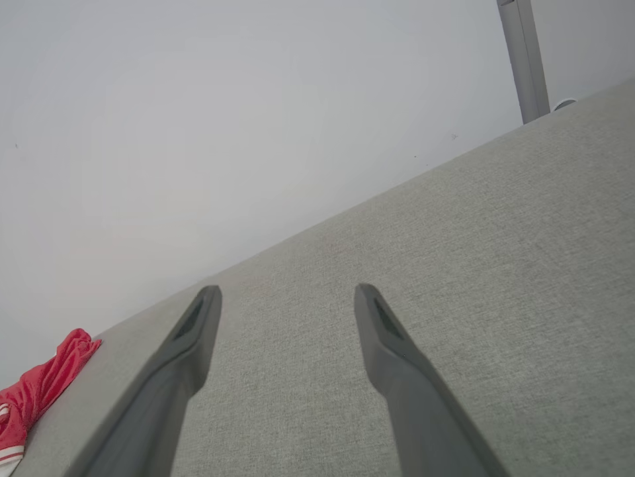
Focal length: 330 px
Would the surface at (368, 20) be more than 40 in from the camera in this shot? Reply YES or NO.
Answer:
NO
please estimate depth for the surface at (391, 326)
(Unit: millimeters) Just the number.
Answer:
90
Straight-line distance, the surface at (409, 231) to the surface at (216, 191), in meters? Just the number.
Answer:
0.397
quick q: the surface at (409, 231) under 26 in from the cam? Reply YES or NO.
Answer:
YES
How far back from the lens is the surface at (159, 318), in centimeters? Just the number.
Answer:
47.1
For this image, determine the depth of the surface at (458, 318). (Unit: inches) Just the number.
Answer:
9.0
